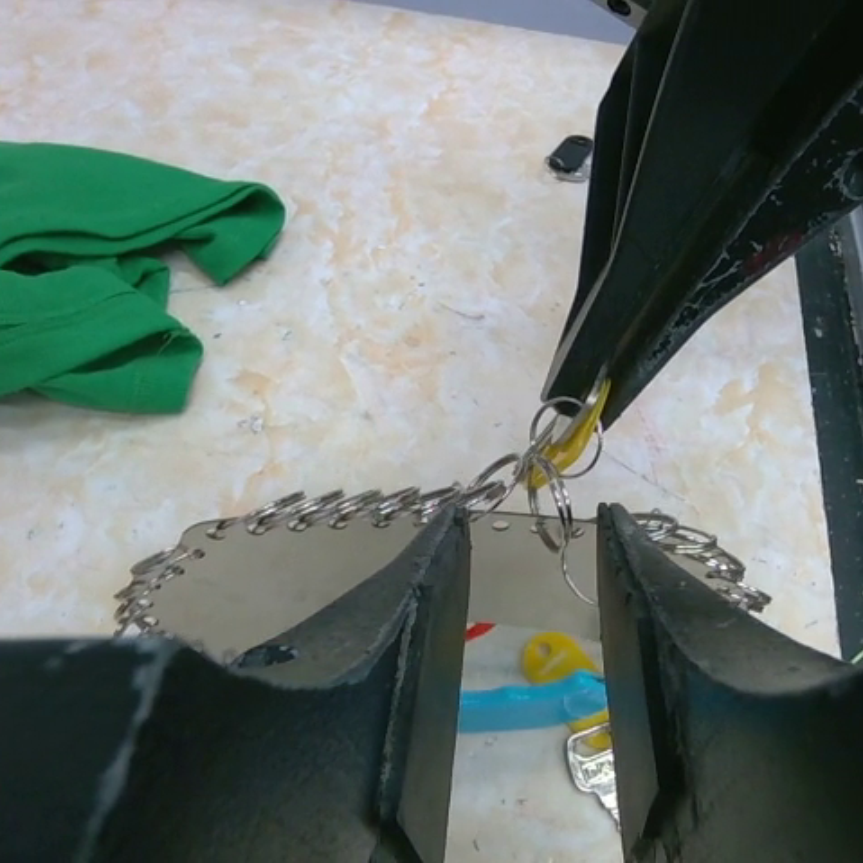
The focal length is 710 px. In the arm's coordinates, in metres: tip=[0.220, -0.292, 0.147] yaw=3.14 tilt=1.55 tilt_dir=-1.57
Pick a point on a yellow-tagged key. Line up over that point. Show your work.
Yellow-tagged key: pixel (579, 417)
Spot straight below the gripper: (527, 709)
Error right in the picture ≈ 0.009 m
Error up in the picture ≈ 0.020 m
Picture right, in the arm's axes = (cos(yaw), sin(yaw)) = (cos(3.14), sin(3.14)) = (-1.000, 0.002)
Picture up, in the arm's axes = (-sin(yaw), cos(yaw)) = (-0.002, -1.000)
Move = error right × picture right + error up × picture up = 0.009 × (-1.000, 0.002) + 0.020 × (-0.002, -1.000) = (-0.009, -0.020) m
Target = tip + move = (0.220, -0.292) + (-0.009, -0.020) = (0.211, -0.312) m
Distance to move = √((-0.009)² + (-0.020)²) = 0.022 m
Already lined up (within 0.02 m)? 0.022 ≥ 0.02, so no
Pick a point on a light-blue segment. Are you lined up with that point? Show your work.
Light-blue segment: pixel (517, 701)
Spot straight below the gripper: (527, 709)
Error right in the picture ≈ -0.004 m
Error up in the picture ≈ 0.002 m
Picture right, in the arm's axes = (cos(yaw), sin(yaw)) = (cos(3.14), sin(3.14)) = (-1.000, 0.002)
Picture up, in the arm's axes = (-sin(yaw), cos(yaw)) = (-0.002, -1.000)
Move = error right × picture right + error up × picture up = -0.004 × (-1.000, 0.002) + 0.002 × (-0.002, -1.000) = (0.004, -0.002) m
Target = tip + move = (0.220, -0.292) + (0.004, -0.002) = (0.224, -0.294) m
Distance to move = √(0.004² + (-0.002)²) = 0.004 m
Lined up (within 0.02 m)? 0.004 < 0.02, so yes
